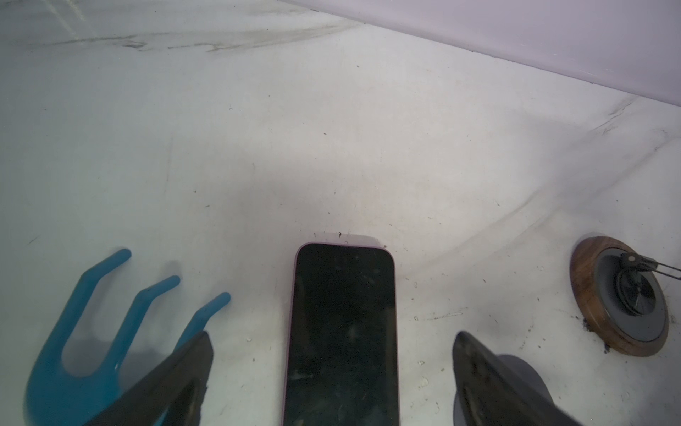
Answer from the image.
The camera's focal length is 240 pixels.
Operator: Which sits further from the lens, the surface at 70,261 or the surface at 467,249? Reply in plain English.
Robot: My answer is the surface at 467,249.
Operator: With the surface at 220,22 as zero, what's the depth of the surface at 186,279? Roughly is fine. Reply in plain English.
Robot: Around -7 cm, I think.
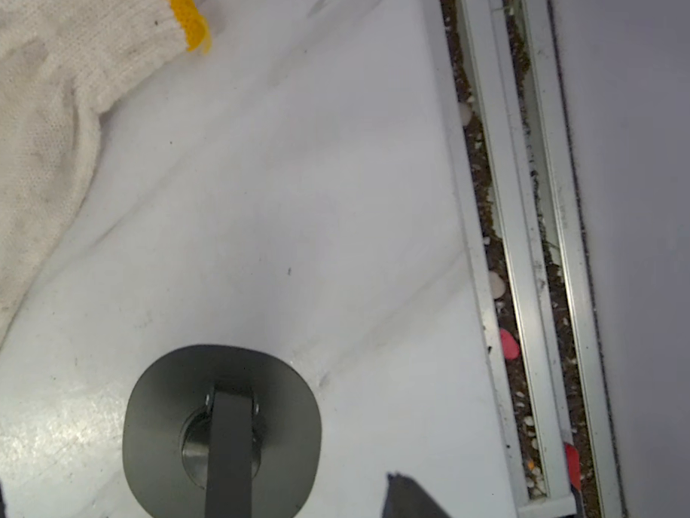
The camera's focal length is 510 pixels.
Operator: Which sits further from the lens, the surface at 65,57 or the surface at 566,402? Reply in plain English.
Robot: My answer is the surface at 566,402.
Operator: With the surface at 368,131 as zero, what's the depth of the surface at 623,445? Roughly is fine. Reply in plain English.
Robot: Around 11 cm, I think.
